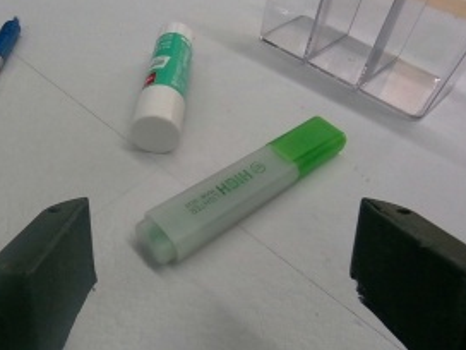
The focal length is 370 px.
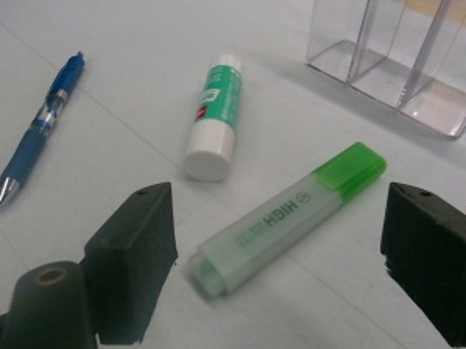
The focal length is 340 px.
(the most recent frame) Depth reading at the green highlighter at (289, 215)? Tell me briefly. 16.4 cm from the camera.
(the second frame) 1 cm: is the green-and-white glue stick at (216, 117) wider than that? yes
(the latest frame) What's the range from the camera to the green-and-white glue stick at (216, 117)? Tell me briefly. Around 19.2 cm.
